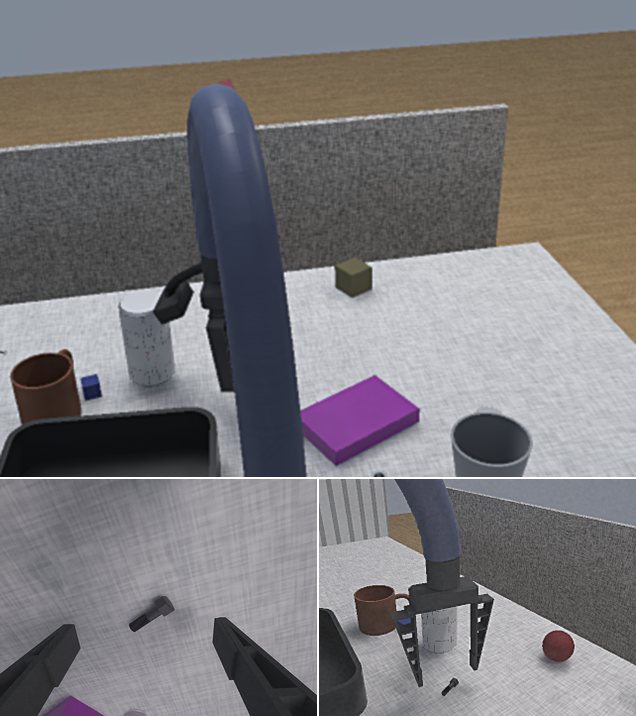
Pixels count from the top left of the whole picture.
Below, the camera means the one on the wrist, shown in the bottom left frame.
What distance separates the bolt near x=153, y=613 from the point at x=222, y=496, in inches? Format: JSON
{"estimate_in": 3.3}
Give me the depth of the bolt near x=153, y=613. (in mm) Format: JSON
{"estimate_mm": 129}
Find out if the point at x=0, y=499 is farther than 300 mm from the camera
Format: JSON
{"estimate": false}
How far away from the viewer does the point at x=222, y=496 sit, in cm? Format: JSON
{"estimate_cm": 10.8}
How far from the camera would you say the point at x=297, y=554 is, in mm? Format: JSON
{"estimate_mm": 123}
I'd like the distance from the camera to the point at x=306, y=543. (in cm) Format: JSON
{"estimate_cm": 12.0}
